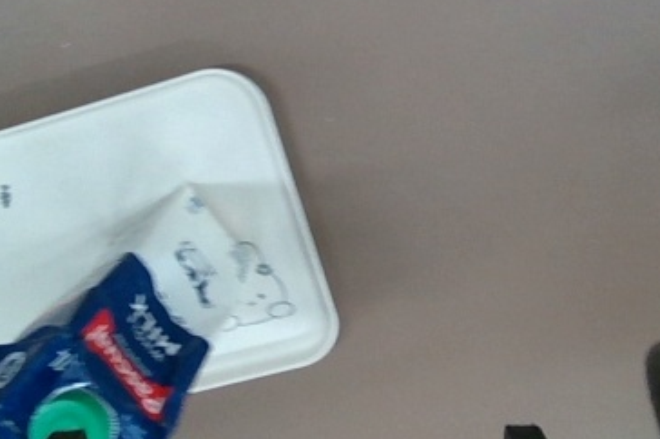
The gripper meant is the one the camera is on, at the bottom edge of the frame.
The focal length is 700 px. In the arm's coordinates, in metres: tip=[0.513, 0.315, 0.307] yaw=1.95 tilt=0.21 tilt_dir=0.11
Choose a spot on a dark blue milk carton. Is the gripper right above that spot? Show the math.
Dark blue milk carton: at (107, 370)
Where the gripper would land: (347, 125)
Offset right in the image ≈ -0.099 m
Offset up in the image ≈ -0.066 m
Image right, in the arm's axes = (cos(yaw), sin(yaw)) = (cos(1.95), sin(1.95)) = (-0.370, 0.929)
Image up, in the arm's axes = (-sin(yaw), cos(yaw)) = (-0.929, -0.370)
Move = offset right × image right + offset up × image up = -0.099 × (-0.370, 0.929) + (-0.066) × (-0.929, -0.370) = (0.098, -0.068) m
Goal = tip + move = (0.513, 0.315) + (0.098, -0.068) = (0.611, 0.247) m
Distance to move = √(0.098² + (-0.068)²) = 0.119 m
Lined up (within 0.02 m)? 0.119 ≥ 0.02, so no
